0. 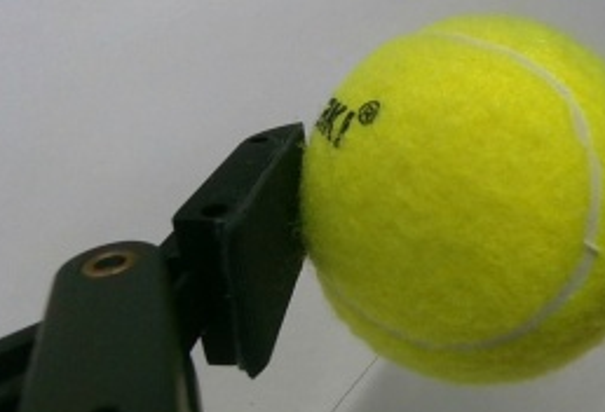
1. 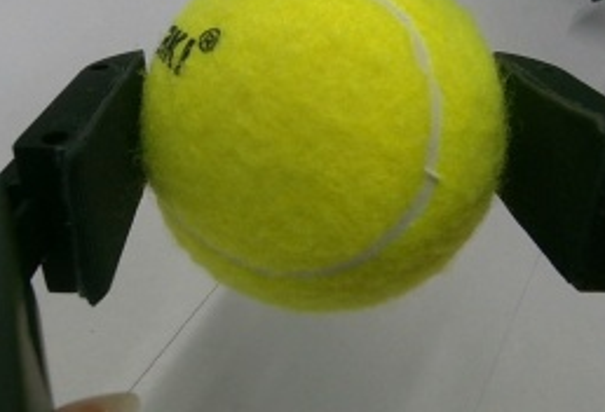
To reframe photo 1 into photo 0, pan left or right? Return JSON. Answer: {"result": "left"}
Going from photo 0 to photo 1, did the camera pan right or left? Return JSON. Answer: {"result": "right"}
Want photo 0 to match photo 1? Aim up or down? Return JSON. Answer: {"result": "down"}
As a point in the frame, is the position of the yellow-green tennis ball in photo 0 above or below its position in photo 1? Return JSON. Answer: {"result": "below"}
